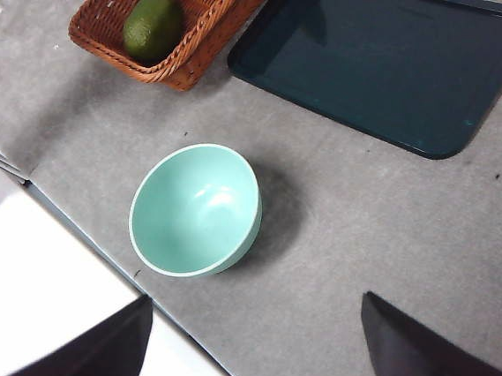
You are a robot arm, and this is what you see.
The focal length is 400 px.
### Is a leftward sweep from the image centre the one that risks meeting the avocado seen at <152, 27>?
yes

### To slip past the avocado seen at <152, 27> without contact, should the gripper travel along the left or right part of the frame?
right

